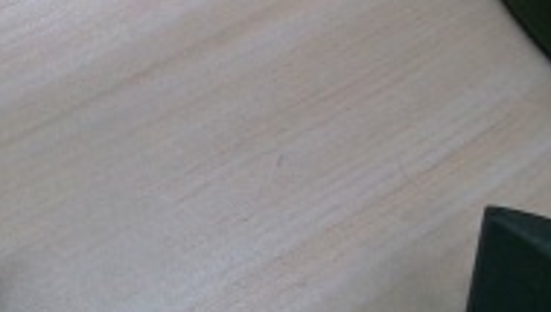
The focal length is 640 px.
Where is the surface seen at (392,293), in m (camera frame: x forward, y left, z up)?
(0.135, -0.023, -0.028)

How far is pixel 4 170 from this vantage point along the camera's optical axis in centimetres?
13.4

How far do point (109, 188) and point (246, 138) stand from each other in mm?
34

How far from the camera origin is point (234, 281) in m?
0.130

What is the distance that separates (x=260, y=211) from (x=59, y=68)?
0.062 metres

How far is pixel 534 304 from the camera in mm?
91

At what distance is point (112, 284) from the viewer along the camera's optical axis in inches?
4.91

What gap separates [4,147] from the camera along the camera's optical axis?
0.448 feet

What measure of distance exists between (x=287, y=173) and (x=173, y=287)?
37 mm

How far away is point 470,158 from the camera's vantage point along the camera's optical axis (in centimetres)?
15.8

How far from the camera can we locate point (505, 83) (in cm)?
17.2

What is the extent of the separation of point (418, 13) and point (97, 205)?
0.101 meters

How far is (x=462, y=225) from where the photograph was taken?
148 millimetres

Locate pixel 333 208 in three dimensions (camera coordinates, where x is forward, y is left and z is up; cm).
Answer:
(14.3, -1.2, -1.2)

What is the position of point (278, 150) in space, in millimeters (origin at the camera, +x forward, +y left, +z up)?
(149, 0, 1)

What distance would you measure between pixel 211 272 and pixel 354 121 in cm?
5.2

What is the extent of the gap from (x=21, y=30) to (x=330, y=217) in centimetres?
9.0

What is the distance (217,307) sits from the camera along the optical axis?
0.126 m
